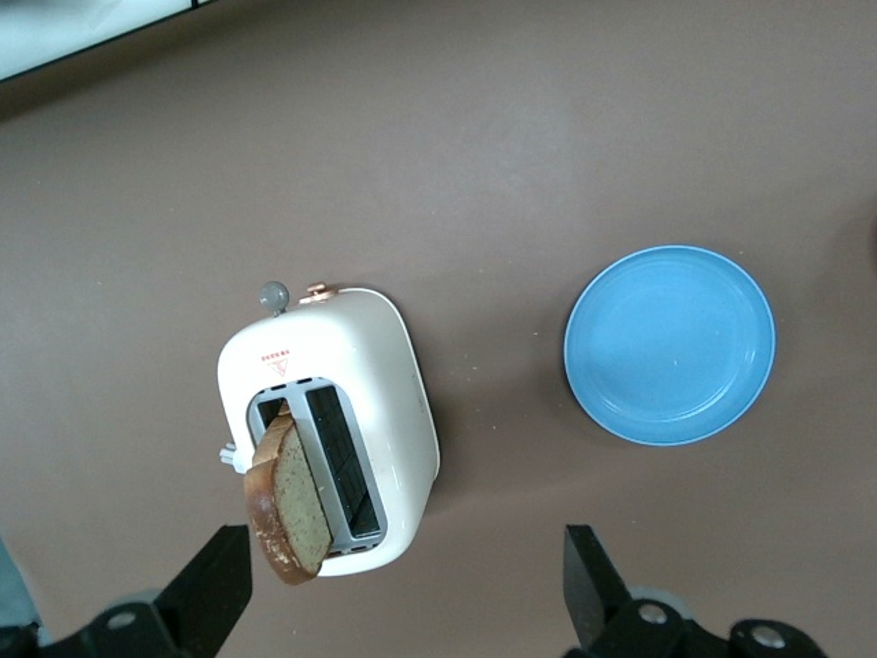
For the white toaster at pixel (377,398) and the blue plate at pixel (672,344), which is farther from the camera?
The blue plate
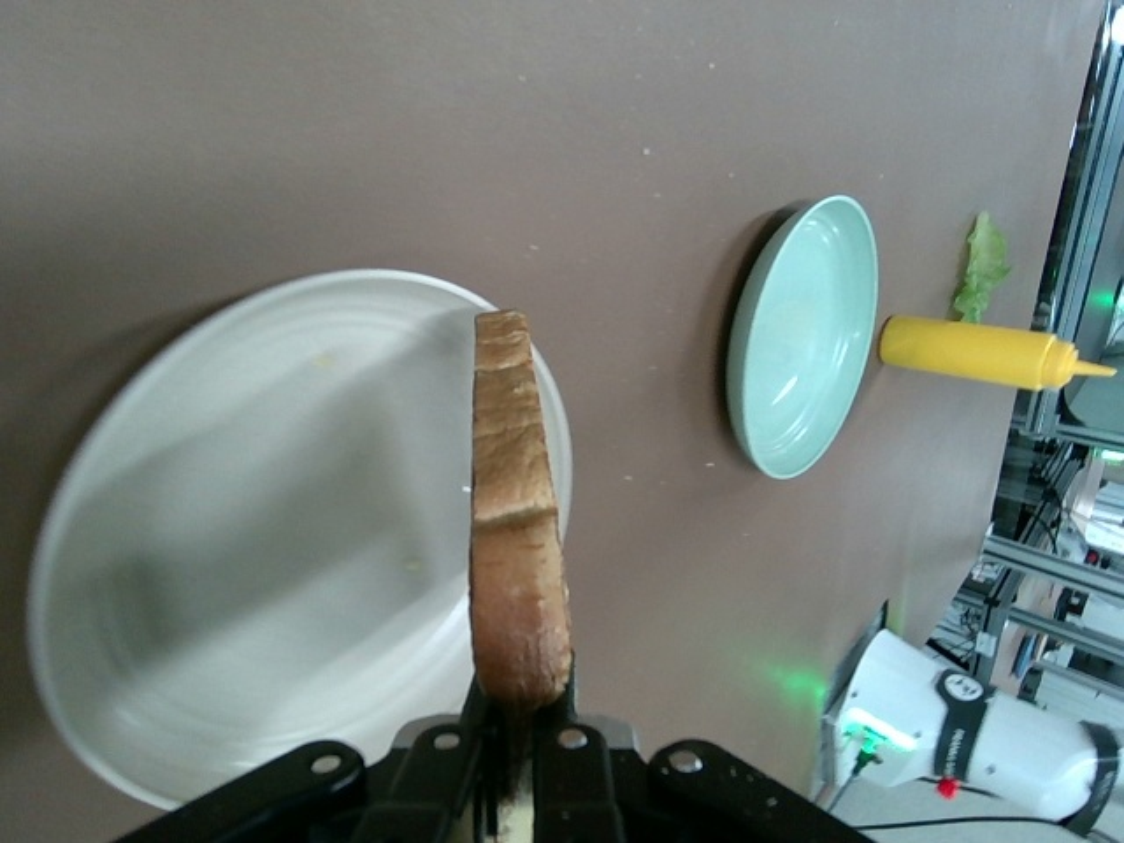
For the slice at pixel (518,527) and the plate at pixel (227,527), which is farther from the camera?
The plate
